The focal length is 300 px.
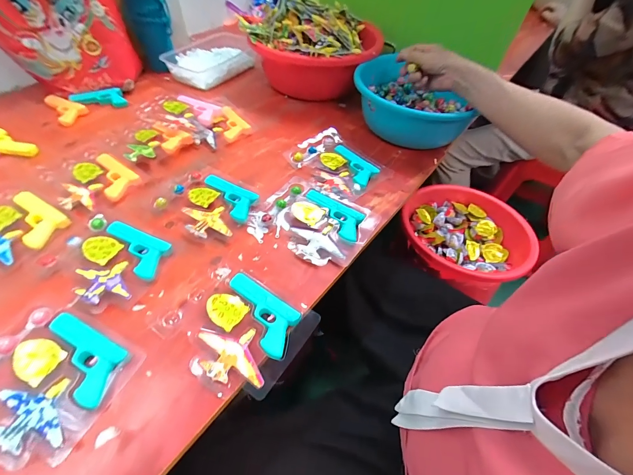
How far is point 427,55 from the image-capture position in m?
0.57

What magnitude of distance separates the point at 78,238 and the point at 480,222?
90.0cm

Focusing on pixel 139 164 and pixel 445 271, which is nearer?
pixel 139 164

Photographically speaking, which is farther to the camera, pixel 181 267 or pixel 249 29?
pixel 249 29

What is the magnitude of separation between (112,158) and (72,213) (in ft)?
0.45

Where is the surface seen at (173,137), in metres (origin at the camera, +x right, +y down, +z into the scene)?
(-0.275, -0.193, 0.585)

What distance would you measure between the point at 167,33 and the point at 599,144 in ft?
3.03

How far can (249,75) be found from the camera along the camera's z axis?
0.87 m

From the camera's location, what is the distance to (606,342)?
0.657 ft

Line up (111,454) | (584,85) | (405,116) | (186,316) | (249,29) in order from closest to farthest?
1. (111,454)
2. (186,316)
3. (405,116)
4. (249,29)
5. (584,85)

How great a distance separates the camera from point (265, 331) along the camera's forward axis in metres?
0.37

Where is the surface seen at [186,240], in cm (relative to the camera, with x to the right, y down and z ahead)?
(-19.8, 0.5, 46.1)

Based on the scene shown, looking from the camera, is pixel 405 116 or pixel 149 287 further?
pixel 405 116

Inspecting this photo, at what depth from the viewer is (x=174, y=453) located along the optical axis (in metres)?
0.30

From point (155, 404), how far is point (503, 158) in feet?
4.03

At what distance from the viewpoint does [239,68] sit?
2.674 ft

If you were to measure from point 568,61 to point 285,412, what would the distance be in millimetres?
1190

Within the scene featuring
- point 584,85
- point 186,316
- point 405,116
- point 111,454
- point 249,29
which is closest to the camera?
point 111,454

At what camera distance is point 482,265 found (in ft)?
2.53

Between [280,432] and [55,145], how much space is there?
0.69m

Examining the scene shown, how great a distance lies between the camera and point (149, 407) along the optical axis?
326 mm

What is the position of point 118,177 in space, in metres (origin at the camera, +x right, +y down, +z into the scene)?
(-0.345, -0.104, 0.529)

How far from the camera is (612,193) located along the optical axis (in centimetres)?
25.9
